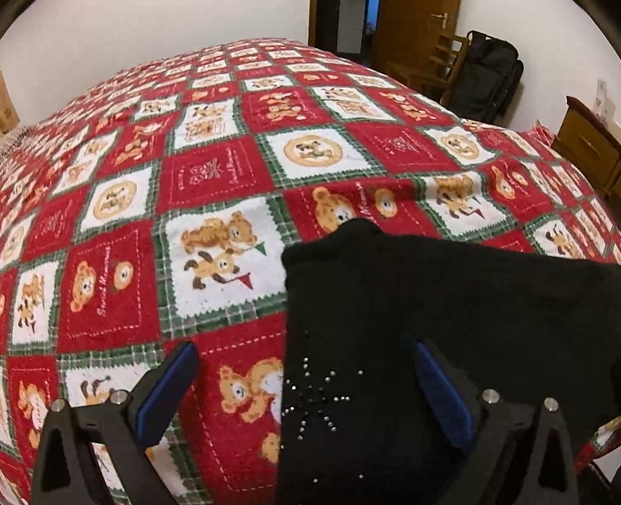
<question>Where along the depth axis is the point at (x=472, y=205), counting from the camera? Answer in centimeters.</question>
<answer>18.5 cm</answer>
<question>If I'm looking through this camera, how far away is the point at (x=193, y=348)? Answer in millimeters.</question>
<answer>99 mm</answer>
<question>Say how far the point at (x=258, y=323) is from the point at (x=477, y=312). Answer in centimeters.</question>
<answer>11.3 cm</answer>
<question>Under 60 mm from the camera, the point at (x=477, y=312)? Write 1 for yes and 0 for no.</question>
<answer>0</answer>
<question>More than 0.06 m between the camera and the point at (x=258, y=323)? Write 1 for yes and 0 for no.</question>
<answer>1</answer>
